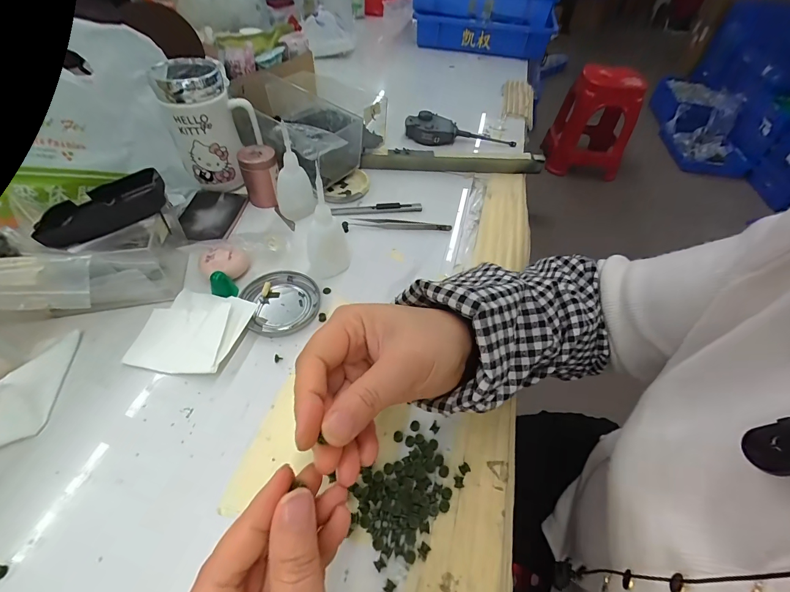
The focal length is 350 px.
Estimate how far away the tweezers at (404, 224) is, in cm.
44.7
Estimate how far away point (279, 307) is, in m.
0.35
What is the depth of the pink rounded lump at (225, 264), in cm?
37.0
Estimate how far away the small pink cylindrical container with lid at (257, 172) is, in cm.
44.9
